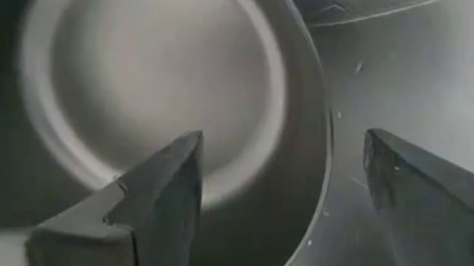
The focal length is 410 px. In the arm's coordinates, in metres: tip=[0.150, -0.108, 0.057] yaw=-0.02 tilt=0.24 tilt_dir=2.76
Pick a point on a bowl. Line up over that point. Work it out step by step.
Bowl: at (94, 30)
Going straight down, the gripper lands at: (304, 77)
Gap right in the picture ~ -0.103 m
Gap up in the picture ~ 0.016 m
Picture right, in the arm's axes = (cos(yaw), sin(yaw)) = (cos(-0.02), sin(-0.02)) = (1.000, -0.020)
Picture up, in the arm's axes = (-sin(yaw), cos(yaw)) = (0.020, 1.000)
Move = gap right * picture right + gap up * picture up = -0.103 * (1.000, -0.020) + 0.016 * (0.020, 1.000) = (-0.103, 0.018) m
Goal = tip + move = (0.150, -0.108) + (-0.103, 0.018) = (0.047, -0.090) m
Distance to move = sqrt((-0.103)**2 + 0.018**2) = 0.105 m
Lined up before the move (within 0.02 m)? 0.105 >= 0.02, so no
